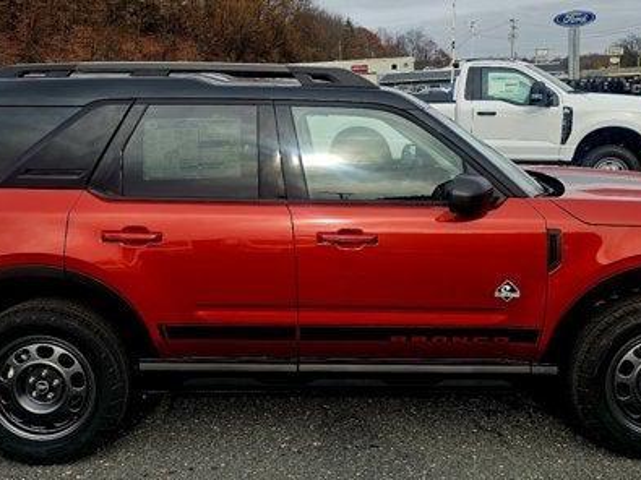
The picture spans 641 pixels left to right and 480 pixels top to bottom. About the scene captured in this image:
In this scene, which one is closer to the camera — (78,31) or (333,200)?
(333,200)

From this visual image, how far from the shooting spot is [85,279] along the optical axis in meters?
3.18

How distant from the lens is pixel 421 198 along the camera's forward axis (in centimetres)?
329

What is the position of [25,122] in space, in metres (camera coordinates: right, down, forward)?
(-1.28, -0.51, 3.30)

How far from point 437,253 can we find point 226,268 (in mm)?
882

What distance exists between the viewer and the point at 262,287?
10.5 ft

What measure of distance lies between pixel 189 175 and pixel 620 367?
2.05 metres

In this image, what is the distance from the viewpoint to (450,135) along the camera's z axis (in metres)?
3.37

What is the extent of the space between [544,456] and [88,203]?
2265mm

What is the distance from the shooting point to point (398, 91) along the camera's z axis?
11.7 feet

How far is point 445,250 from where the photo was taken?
315 cm

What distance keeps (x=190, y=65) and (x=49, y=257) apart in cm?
121

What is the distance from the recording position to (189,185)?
3.29 metres

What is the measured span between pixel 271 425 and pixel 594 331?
5.14ft

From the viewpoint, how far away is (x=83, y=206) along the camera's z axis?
10.5 ft

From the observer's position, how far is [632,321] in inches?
125

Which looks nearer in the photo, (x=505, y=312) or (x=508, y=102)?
(x=505, y=312)

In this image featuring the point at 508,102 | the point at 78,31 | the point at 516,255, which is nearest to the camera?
the point at 516,255

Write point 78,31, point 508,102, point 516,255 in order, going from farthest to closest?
point 78,31
point 508,102
point 516,255

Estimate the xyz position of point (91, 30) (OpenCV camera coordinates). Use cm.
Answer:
(-1556, -1429, 5165)

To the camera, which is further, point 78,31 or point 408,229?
point 78,31

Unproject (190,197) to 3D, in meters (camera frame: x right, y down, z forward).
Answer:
(-0.56, -0.19, 3.26)

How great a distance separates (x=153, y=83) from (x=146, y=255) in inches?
31.0
